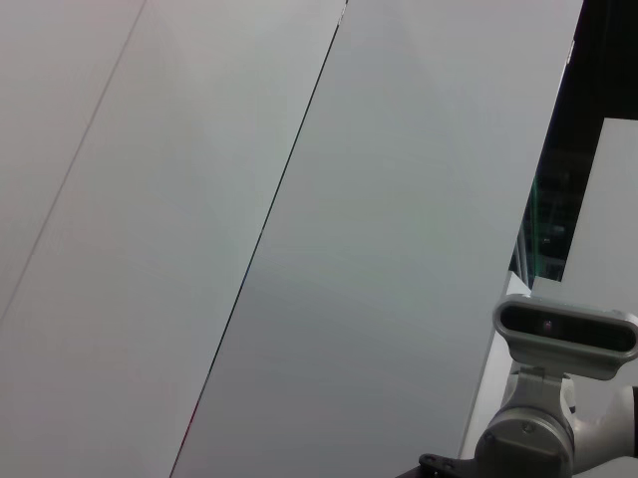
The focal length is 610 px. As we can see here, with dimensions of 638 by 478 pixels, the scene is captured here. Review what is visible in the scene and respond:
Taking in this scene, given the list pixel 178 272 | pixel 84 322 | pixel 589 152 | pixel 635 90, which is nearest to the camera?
pixel 84 322

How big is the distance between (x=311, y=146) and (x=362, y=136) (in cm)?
8.6

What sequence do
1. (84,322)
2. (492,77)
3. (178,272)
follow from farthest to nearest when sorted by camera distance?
(492,77)
(178,272)
(84,322)

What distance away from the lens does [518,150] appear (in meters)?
0.949

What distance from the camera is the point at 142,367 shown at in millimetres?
824

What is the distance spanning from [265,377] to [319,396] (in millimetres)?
87

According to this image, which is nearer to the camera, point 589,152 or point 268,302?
point 268,302

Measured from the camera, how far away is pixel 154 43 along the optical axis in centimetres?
70.4

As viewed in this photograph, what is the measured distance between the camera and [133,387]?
32.14 inches

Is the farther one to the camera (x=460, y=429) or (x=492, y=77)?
(x=492, y=77)

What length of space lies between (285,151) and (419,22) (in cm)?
32.3

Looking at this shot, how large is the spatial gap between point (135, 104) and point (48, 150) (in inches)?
5.01

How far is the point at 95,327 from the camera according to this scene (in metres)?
0.730

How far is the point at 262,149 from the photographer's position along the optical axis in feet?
3.110

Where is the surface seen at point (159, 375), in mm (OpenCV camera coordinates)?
(-215, 189, 860)

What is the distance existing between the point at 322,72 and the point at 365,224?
28.8 cm

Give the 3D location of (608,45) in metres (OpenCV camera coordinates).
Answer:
(1.813, -1.211, 3.757)

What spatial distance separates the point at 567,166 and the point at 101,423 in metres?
4.629

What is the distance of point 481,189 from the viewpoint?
940mm

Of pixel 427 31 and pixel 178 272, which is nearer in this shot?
pixel 178 272

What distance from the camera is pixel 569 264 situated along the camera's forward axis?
1392 millimetres

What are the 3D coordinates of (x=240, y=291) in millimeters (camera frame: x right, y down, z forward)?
(-114, 78, 959)

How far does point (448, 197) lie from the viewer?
945mm
